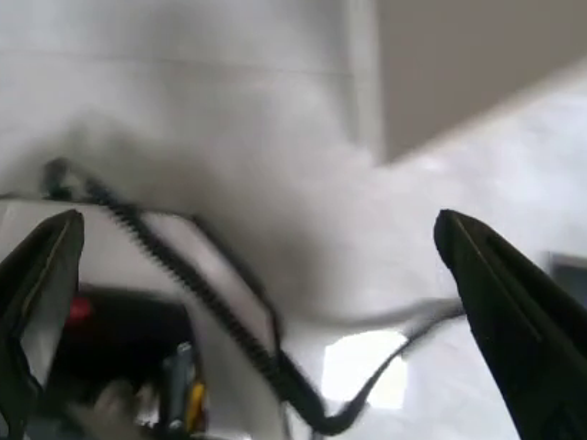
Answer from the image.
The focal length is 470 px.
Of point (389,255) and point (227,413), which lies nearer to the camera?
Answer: point (227,413)
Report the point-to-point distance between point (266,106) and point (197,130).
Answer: 11.6 cm
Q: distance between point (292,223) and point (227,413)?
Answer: 33.1 cm
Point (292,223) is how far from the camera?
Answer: 74.2 cm
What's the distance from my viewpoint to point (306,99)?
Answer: 74.2 cm
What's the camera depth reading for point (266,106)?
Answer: 74.3 cm
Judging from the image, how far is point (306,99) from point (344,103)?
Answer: 5.9 cm
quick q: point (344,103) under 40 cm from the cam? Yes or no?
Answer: no
